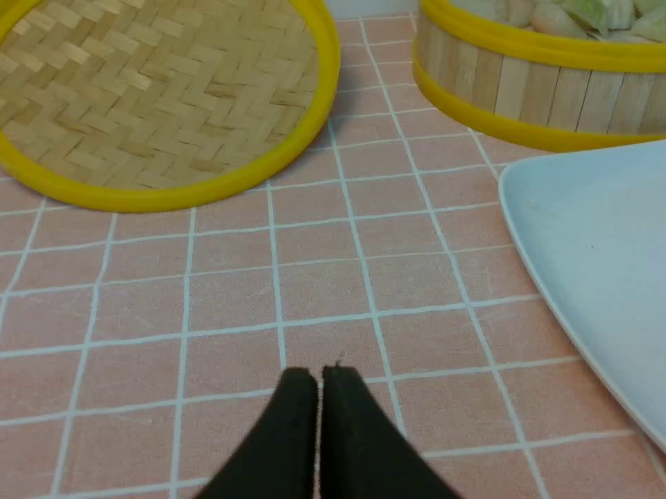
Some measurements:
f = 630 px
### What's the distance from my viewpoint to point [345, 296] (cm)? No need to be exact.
32 cm from the camera.

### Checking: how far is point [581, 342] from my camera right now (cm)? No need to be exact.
27 cm or so.

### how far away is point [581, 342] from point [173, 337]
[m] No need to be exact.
About 0.19 m, straight-line.

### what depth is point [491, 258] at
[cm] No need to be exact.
34 cm from the camera.

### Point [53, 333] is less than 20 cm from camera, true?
no

